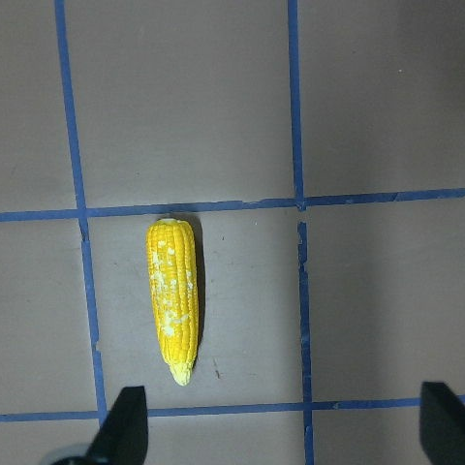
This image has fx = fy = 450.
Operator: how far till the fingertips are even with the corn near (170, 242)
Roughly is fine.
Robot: 284 millimetres
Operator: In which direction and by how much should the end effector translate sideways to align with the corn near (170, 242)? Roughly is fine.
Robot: left 88 millimetres
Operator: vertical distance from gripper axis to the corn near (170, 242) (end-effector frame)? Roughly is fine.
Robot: up 17 millimetres
